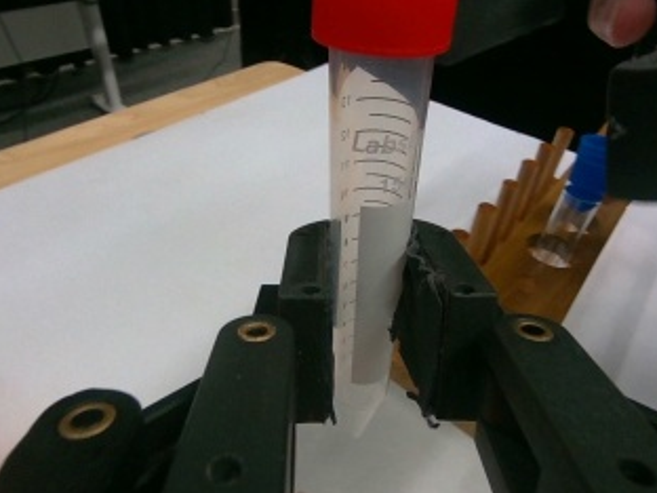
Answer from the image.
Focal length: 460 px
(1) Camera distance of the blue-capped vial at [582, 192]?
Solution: About 17.8 centimetres.
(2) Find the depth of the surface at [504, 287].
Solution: About 17.8 centimetres.
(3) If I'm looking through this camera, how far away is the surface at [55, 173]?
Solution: About 36.2 centimetres.
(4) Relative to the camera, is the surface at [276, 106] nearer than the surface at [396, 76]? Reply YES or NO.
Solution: NO.
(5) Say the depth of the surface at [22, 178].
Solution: About 38.8 centimetres.
